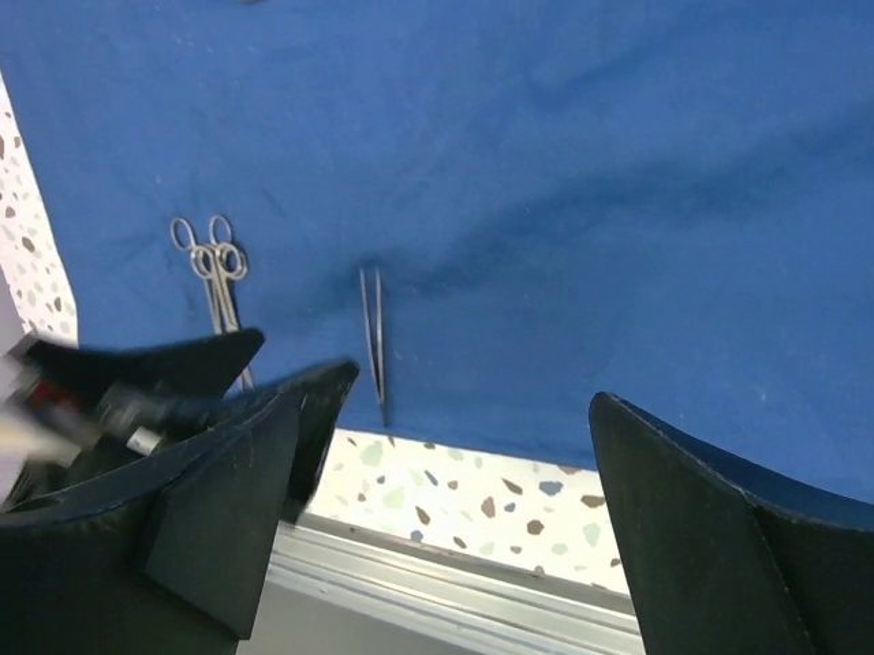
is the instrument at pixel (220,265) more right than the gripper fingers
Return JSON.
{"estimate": false}
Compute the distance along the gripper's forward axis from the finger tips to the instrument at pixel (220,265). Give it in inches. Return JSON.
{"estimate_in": 10.0}
